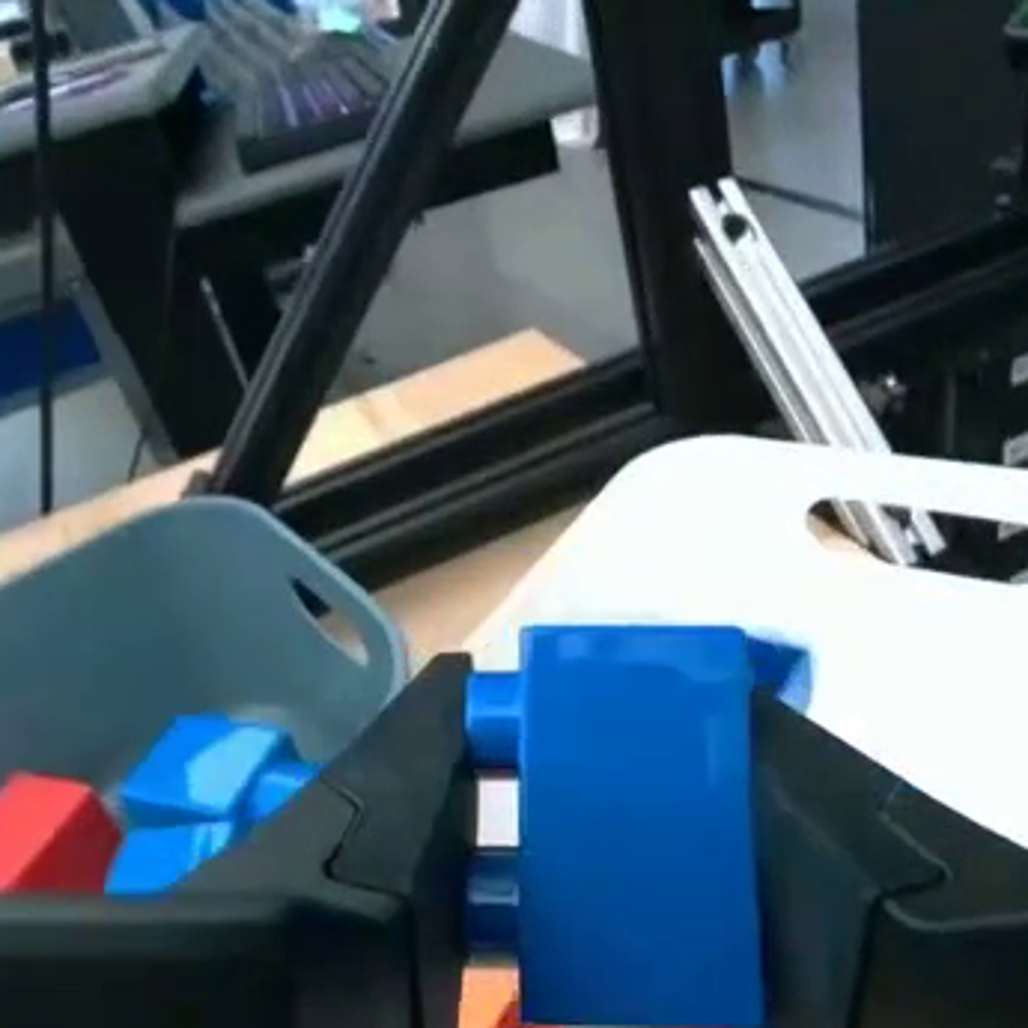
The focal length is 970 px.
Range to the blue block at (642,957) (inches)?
3 in
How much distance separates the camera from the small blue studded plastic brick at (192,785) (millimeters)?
256 mm
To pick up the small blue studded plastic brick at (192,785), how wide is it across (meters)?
0.04 m
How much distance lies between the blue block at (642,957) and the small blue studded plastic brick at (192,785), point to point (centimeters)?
20 cm
